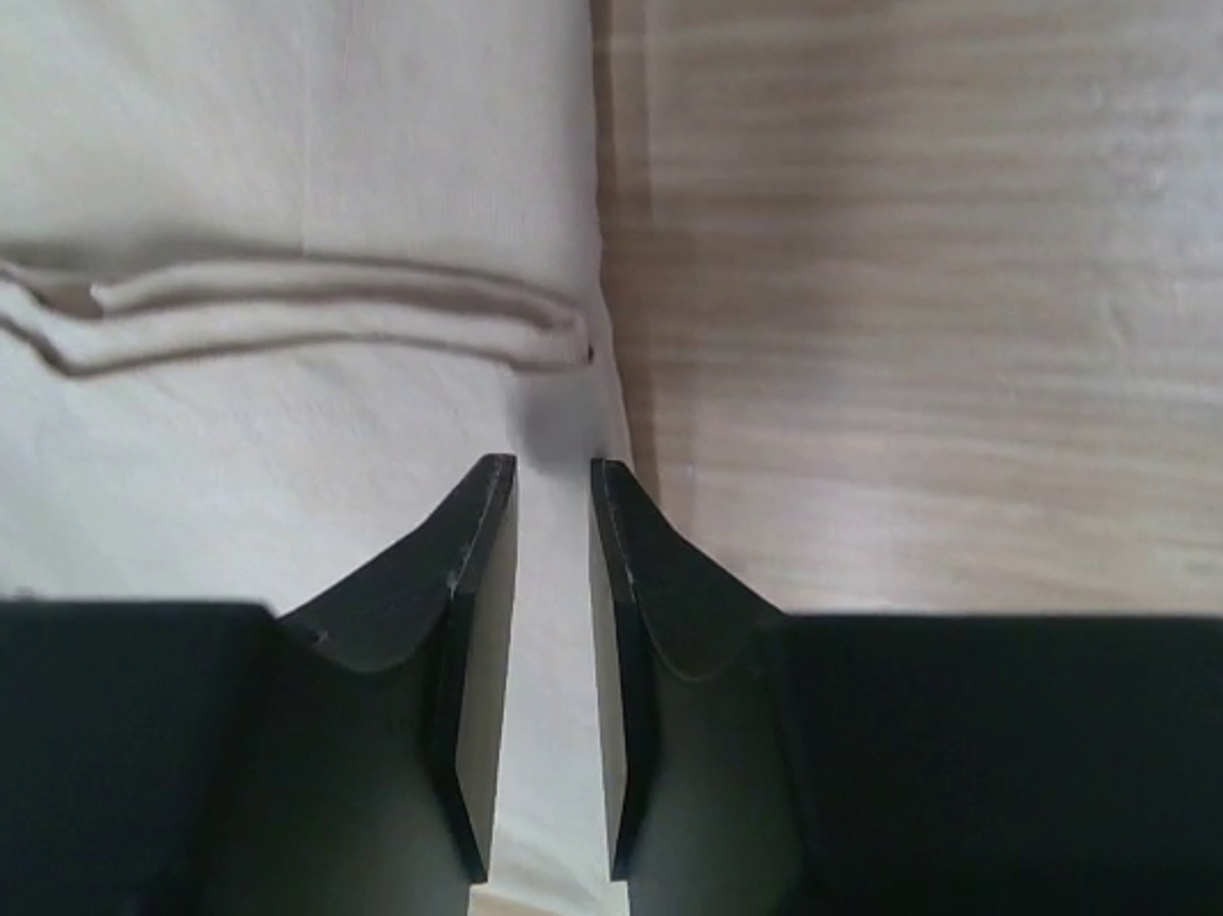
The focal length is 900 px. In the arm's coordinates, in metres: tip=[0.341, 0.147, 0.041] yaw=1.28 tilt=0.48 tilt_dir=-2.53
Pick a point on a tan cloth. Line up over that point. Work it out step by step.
Tan cloth: at (211, 207)
Going straight down, the gripper lands at: (580, 424)
Offset right in the picture ≈ -0.071 m
Offset up in the picture ≈ 0.032 m
Picture right, in the arm's axes = (cos(yaw), sin(yaw)) = (cos(1.28), sin(1.28)) = (0.287, 0.958)
Picture up, in the arm's axes = (-sin(yaw), cos(yaw)) = (-0.958, 0.287)
Move = offset right * picture right + offset up * picture up = -0.071 * (0.287, 0.958) + 0.032 * (-0.958, 0.287) = (-0.051, -0.059) m
Target = tip + move = (0.341, 0.147) + (-0.051, -0.059) = (0.290, 0.088) m
Distance to move = sqrt((-0.051)^2 + (-0.059)^2) = 0.078 m
Lined up before the move (within 0.02 m)? 0.078 >= 0.02, so no
